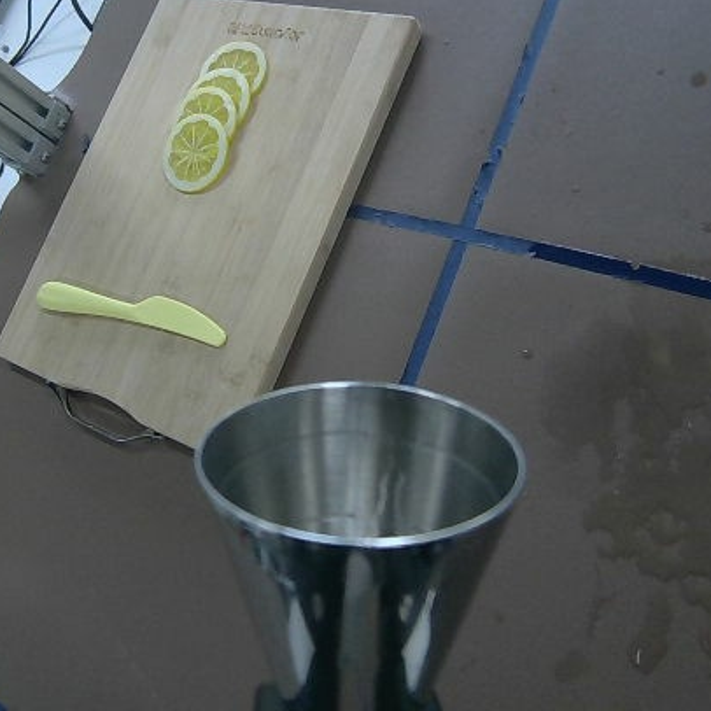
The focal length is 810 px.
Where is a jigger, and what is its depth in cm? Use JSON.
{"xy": [396, 557], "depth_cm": 16.0}
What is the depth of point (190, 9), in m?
0.667
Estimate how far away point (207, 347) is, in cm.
55.1
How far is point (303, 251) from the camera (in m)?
0.544
